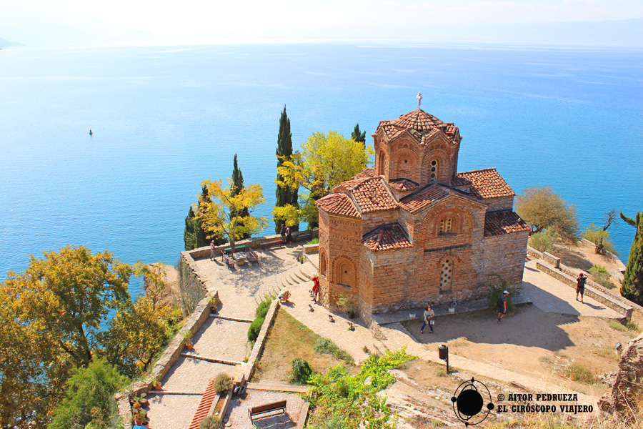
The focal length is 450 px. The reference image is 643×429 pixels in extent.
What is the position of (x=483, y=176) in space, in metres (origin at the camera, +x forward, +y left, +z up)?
(23.48, -8.39, 1.94)

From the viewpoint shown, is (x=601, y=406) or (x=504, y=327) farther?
(x=504, y=327)

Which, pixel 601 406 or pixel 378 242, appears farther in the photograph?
pixel 378 242

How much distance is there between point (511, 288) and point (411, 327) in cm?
619

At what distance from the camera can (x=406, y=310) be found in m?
21.1

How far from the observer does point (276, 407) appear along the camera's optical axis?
47.5ft

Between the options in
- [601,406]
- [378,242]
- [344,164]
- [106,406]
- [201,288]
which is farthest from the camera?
[344,164]

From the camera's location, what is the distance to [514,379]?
16.0 m

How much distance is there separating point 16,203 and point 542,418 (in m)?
66.2

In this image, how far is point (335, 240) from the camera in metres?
21.5

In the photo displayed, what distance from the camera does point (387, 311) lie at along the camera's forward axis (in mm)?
20828

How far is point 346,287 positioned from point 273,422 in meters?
8.51

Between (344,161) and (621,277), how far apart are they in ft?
67.8

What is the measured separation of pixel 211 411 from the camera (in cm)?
1494

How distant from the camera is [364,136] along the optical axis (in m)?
38.6

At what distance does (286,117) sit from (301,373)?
23768 mm

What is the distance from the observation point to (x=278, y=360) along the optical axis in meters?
18.4

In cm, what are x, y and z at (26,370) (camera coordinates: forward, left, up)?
(1764, 1147, -605)

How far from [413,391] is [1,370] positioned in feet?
49.4

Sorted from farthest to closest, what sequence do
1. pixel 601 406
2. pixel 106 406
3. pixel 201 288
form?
1. pixel 201 288
2. pixel 106 406
3. pixel 601 406

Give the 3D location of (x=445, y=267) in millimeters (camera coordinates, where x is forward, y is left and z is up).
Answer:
(21391, -5852, -2479)

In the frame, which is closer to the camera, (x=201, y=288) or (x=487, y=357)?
(x=487, y=357)

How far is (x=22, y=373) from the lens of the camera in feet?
57.2
